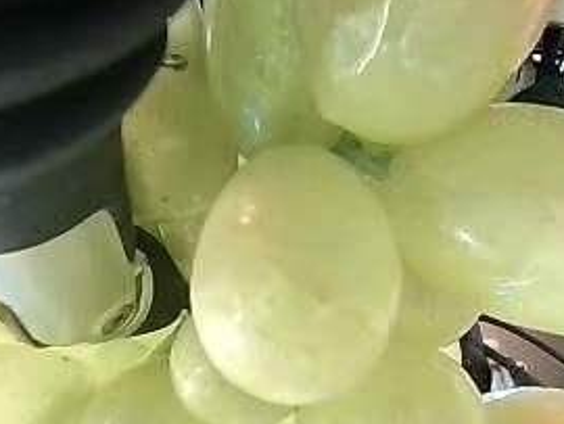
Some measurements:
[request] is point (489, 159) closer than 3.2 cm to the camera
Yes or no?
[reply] no
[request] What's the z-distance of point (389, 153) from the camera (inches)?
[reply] Depth: 3.3 in.
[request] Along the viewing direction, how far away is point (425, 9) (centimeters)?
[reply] That's 6.6 cm.
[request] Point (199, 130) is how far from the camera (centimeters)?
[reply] Roughly 9.8 cm.
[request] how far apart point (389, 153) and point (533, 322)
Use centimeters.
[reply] roughly 2.8 cm
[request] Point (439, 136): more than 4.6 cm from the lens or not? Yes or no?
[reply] yes
